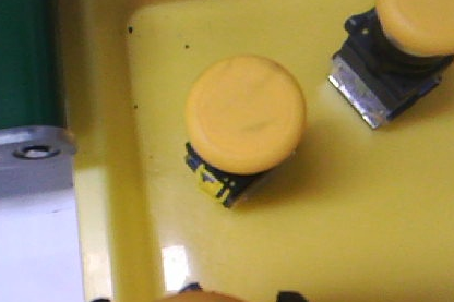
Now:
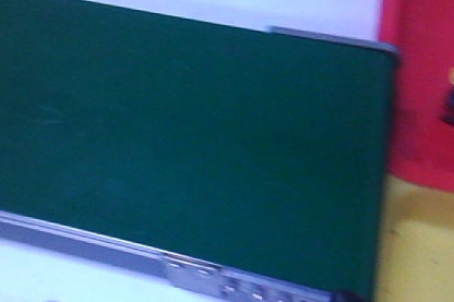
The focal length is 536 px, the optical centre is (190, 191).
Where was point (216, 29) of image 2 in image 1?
out of view
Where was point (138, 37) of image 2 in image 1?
out of view
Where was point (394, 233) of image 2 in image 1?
[134, 32]
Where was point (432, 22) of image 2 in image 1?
out of view
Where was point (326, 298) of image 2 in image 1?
out of view
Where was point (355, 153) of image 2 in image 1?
out of view
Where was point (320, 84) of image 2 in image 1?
out of view
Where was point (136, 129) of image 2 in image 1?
out of view
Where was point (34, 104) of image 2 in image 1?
out of view
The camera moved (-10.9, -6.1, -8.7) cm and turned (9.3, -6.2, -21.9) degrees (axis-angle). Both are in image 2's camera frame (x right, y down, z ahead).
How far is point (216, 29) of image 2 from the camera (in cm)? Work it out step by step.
Same point in image 1: out of view, so can't triangulate
Depth ≈ 33.3 cm
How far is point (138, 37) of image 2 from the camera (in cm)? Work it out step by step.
Same point in image 1: out of view, so can't triangulate
Depth ≈ 33.4 cm
